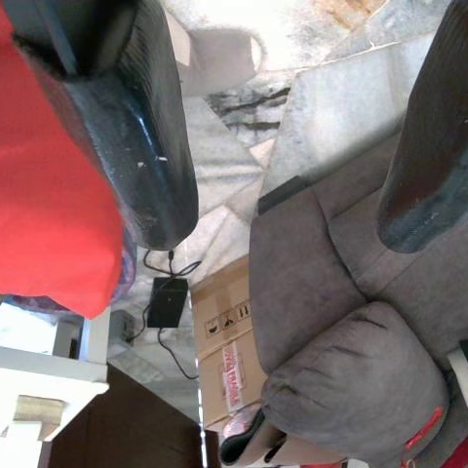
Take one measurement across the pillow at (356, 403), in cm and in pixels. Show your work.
True size ≈ 27.0 cm
Edge pixels: (309, 440), (424, 350)
Apparent size = √((424 − 309)² + (440 − 350)²) = 146 px
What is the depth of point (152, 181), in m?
0.065
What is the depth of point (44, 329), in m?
1.178
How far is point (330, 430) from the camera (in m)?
0.649
